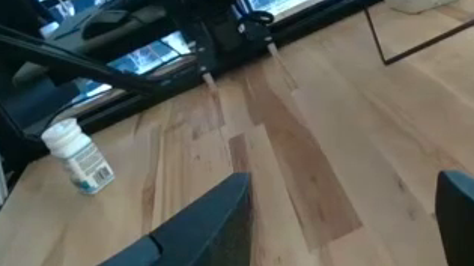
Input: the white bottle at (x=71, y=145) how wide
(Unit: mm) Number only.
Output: 40
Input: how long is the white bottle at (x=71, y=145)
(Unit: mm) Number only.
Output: 91
